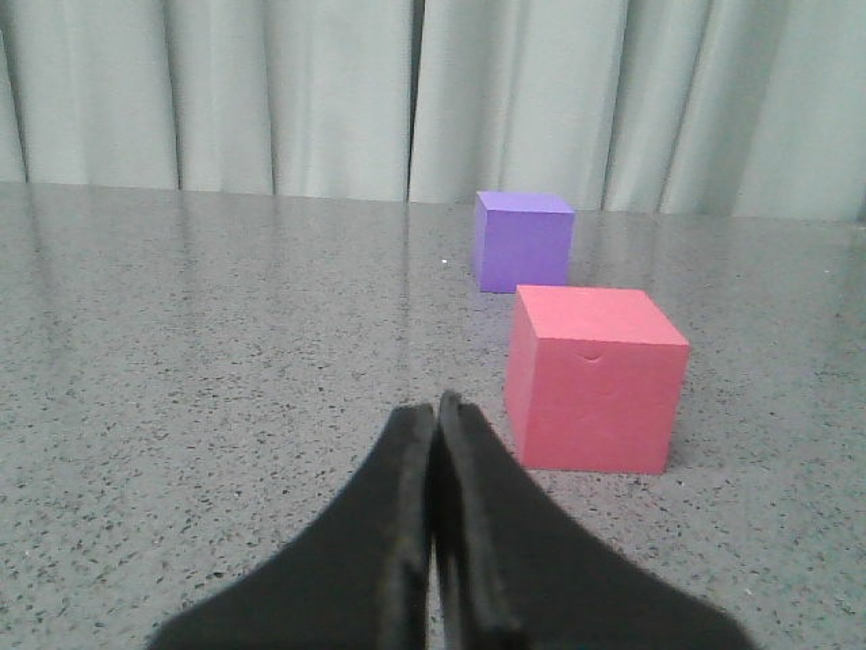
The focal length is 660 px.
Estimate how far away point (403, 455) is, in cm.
9.7
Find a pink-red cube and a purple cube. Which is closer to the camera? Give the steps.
Pink-red cube: at (597, 358), depth ≈ 25.6 cm
Purple cube: at (521, 229), depth ≈ 45.3 cm
Compare the depths: 25.6 < 45.3
Closer to the camera: pink-red cube
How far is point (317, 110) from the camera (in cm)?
68.6
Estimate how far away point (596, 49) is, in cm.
66.6
